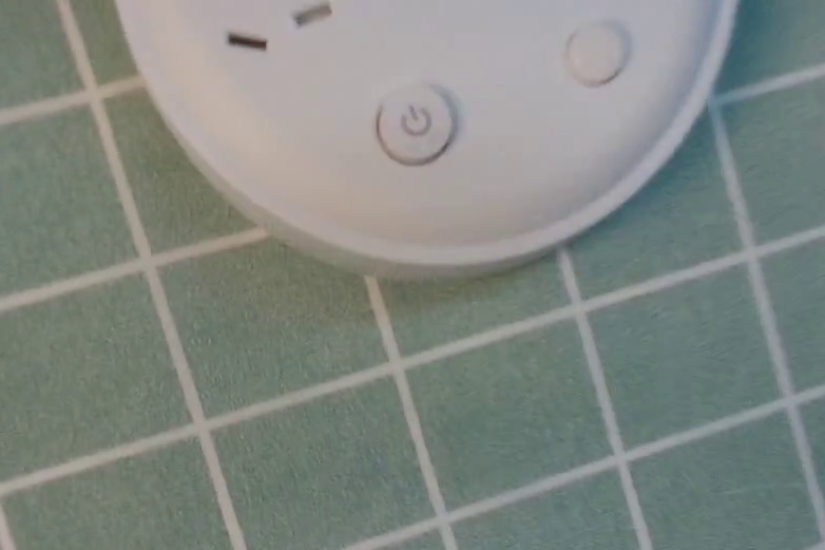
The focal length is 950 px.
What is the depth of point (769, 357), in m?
0.239
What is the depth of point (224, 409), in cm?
21.6
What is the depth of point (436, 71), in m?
0.187
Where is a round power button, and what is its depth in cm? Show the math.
Location: (417, 124)
Edges: (415, 84), (415, 165)
Apparent size = 165 - 84 = 81 px
True size ≈ 1.5 cm
Distance = focal length × true size / apparent size = 950 × 1.5 / 81 = 17.6 cm
